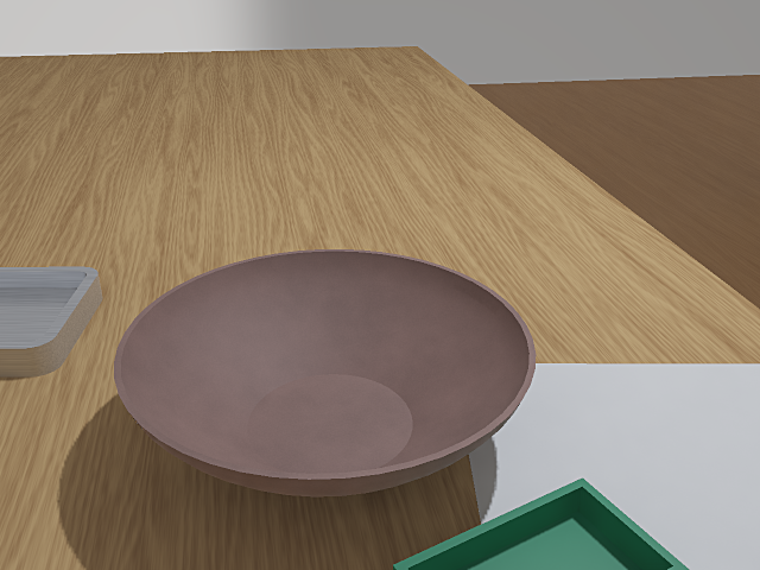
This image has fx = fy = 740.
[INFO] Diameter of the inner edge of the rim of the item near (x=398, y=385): 8.0 inches
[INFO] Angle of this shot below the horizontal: 28°
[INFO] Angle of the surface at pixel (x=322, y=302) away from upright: 47°
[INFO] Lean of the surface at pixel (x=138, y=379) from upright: 34°
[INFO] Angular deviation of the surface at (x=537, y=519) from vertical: 0°
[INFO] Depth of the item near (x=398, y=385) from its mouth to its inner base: 2.1 inches
